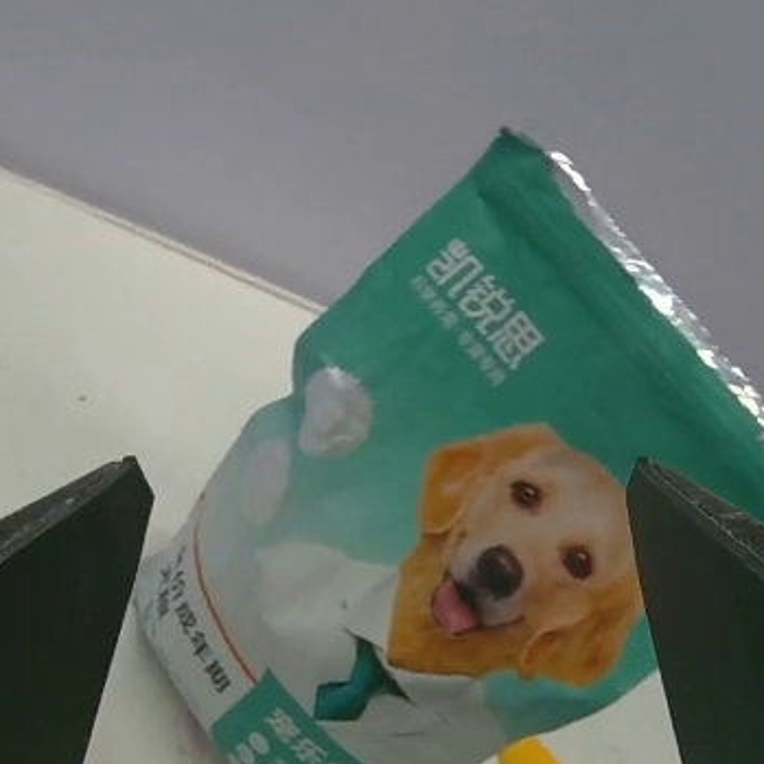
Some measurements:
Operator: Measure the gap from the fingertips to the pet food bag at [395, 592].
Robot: 10.2 inches
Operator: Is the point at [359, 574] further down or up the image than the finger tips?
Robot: down
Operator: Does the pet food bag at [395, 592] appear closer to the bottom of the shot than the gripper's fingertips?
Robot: yes
